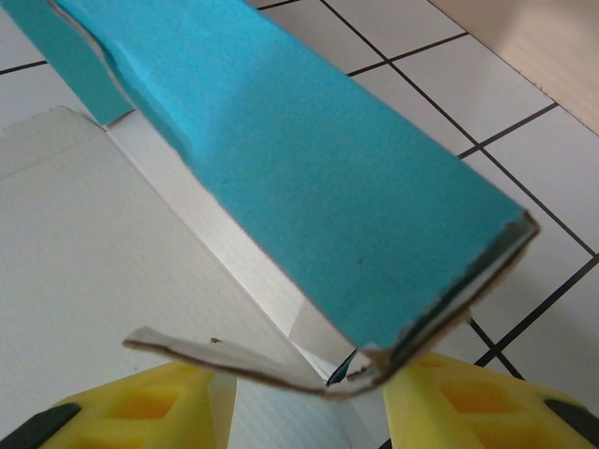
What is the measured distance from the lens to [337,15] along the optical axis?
31.6 centimetres

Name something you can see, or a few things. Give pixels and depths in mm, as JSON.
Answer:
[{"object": "white base panel", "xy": [94, 243], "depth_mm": 185}]

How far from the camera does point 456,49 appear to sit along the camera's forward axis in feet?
1.02

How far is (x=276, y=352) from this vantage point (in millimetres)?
171

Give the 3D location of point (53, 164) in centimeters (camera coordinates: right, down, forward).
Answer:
(-13.8, -3.6, 20.5)

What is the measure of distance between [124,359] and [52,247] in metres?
0.07

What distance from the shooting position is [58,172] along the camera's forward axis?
20.3cm

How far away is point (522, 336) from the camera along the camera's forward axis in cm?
19.1

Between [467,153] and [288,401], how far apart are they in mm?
197

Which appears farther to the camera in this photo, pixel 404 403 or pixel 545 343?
pixel 545 343

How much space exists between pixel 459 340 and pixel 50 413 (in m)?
0.18

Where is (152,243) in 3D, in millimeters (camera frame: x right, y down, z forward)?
(-76, 8, 189)

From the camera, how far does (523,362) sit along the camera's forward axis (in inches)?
7.23

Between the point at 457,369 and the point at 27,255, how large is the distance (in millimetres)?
194

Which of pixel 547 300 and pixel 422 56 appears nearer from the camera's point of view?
pixel 547 300

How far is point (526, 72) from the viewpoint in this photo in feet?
0.99

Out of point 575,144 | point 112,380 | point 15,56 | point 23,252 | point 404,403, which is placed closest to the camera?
point 404,403

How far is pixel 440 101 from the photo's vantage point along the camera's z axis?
10.85 inches
